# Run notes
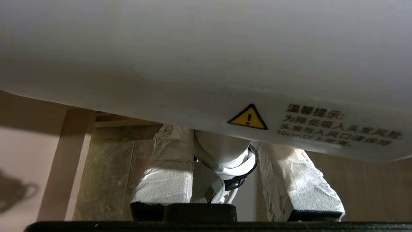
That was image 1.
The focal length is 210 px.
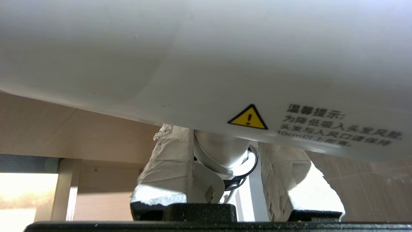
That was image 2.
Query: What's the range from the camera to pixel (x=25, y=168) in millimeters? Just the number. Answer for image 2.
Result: 582
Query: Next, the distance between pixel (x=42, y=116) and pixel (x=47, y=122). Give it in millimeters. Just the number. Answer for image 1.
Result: 20
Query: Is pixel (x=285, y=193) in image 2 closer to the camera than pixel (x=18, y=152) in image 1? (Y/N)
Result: Y
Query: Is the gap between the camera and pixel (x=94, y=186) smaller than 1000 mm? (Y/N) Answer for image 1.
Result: Y
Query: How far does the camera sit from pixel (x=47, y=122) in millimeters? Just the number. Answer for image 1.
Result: 571
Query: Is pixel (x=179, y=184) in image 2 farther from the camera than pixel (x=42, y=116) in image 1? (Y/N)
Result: N
